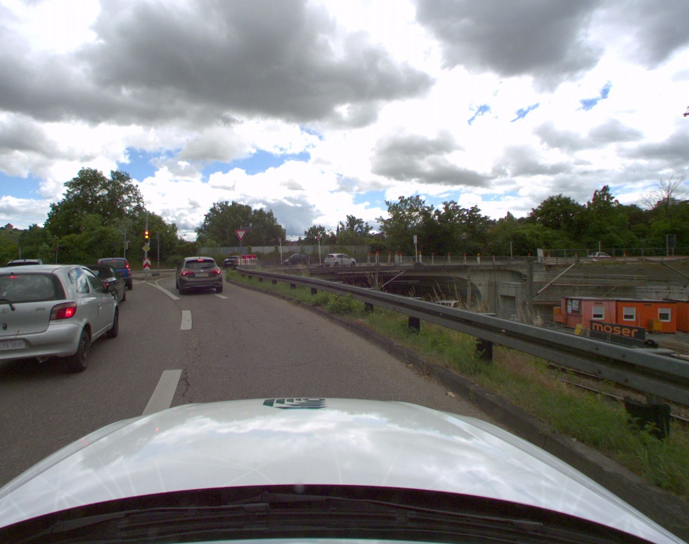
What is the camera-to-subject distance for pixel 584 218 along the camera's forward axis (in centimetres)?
6556

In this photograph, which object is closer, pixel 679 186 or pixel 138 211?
pixel 138 211

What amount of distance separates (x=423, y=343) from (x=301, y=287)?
850cm

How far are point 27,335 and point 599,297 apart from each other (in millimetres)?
44474

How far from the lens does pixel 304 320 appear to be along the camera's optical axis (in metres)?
8.92

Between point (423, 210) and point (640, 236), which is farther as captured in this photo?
point (640, 236)

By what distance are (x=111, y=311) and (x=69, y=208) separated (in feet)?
180

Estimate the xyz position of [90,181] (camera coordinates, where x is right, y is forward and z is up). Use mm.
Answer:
(-37155, 49958, 12922)

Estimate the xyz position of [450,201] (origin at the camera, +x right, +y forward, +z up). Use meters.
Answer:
(16.54, 64.92, 11.37)

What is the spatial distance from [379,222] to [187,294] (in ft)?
166

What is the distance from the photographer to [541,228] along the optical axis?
6755 cm

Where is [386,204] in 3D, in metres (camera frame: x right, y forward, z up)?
(6.37, 63.88, 11.03)

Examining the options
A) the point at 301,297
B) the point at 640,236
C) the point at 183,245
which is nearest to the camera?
the point at 301,297

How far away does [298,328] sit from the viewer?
26.1 ft

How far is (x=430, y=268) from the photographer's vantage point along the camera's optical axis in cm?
4321

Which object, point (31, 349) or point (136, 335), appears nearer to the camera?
point (31, 349)

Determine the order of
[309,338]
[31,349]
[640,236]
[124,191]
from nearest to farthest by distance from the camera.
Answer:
[31,349], [309,338], [124,191], [640,236]

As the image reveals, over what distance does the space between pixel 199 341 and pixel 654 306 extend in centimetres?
4303

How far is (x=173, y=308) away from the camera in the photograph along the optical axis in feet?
35.5

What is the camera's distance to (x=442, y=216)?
203 ft

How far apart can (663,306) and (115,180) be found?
206ft

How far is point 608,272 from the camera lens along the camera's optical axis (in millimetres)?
48983

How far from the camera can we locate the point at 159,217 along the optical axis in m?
45.4
